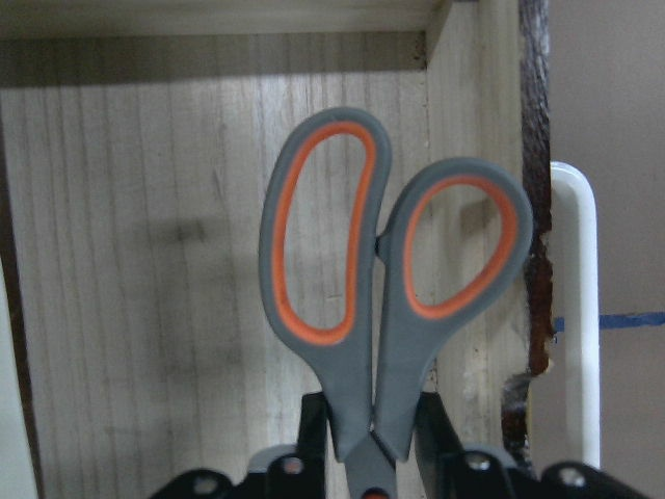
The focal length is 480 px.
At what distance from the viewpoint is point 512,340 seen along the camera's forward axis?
158 millimetres

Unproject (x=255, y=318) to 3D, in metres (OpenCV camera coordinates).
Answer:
(-0.035, 0.030, 0.212)

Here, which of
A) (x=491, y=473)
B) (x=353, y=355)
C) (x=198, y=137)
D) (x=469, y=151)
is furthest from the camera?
(x=198, y=137)

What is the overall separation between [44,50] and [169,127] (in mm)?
59

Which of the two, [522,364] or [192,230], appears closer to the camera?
[522,364]

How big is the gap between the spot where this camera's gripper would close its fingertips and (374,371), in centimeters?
1.7

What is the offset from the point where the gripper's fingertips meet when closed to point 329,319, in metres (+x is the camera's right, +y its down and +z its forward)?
(-0.014, -0.027, 0.054)

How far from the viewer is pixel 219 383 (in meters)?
0.21

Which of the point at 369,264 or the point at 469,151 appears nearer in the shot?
the point at 369,264

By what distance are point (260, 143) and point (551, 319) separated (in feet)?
0.43

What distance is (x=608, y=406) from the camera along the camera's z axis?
34.2cm

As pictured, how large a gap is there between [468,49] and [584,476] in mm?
139

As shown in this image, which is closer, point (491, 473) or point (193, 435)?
point (491, 473)

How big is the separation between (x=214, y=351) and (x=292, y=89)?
4.63 inches

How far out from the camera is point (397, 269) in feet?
0.46

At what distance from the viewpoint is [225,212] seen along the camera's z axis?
20.8 cm

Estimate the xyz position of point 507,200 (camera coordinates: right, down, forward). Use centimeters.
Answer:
(5.0, -1.4, 14.0)

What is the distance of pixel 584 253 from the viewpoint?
182 millimetres

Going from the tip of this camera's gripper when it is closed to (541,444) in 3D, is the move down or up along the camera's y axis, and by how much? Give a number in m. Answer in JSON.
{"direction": "down", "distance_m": 0.081}

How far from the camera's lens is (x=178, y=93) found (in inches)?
7.93

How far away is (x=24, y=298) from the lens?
8.07 inches

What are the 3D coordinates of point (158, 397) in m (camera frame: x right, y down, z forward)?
(-0.077, 0.065, 0.211)

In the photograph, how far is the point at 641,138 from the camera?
1.076 feet

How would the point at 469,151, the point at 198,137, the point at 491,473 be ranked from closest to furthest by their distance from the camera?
the point at 491,473
the point at 469,151
the point at 198,137

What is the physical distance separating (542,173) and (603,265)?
0.751ft

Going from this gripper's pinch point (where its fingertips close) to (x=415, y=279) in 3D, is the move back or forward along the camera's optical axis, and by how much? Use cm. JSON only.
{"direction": "forward", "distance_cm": 5.6}

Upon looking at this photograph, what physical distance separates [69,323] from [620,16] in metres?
0.38
